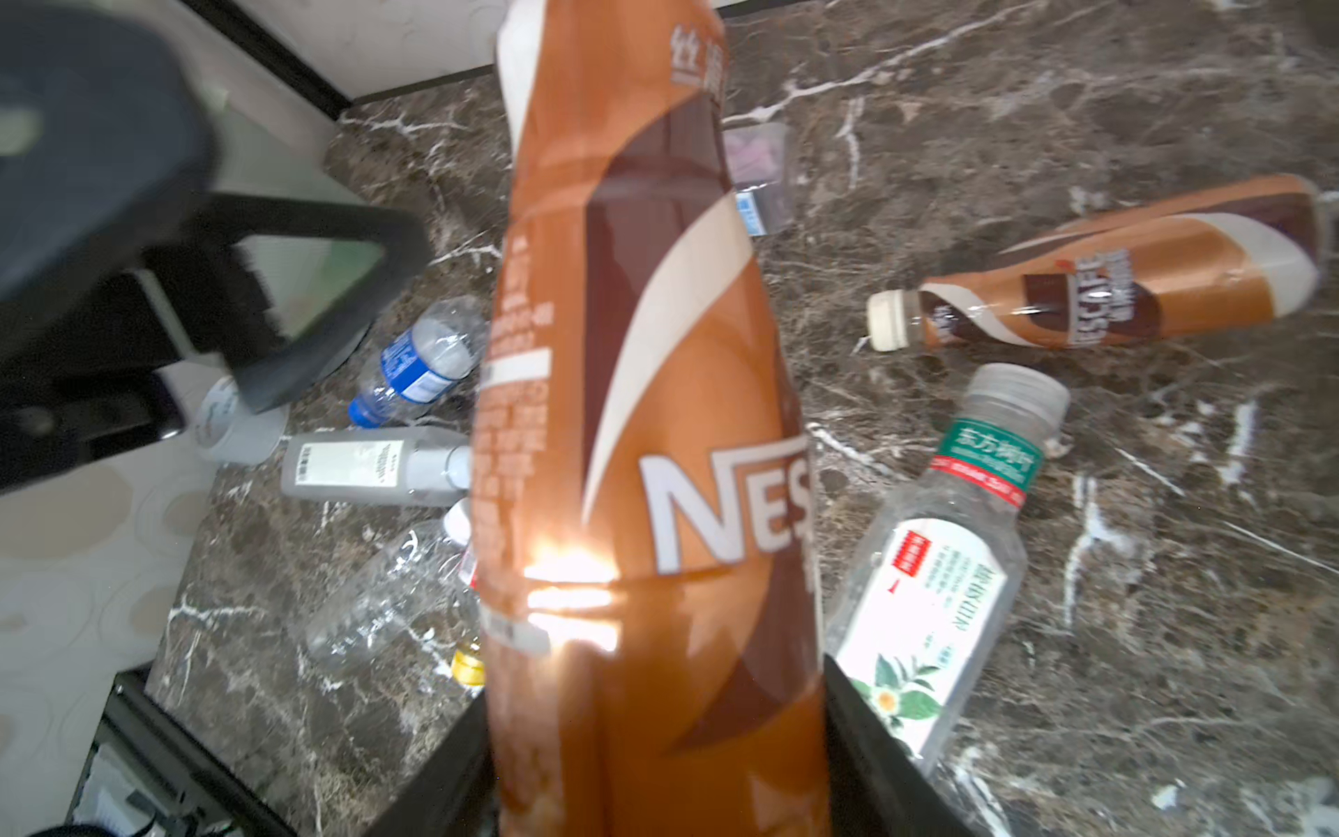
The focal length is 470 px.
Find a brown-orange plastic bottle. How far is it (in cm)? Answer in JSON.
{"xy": [648, 579], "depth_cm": 6.0}
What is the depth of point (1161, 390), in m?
0.23
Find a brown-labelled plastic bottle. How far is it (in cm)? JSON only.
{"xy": [1211, 259], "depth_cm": 19.0}
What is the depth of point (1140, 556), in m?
0.22
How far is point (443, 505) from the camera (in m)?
0.38
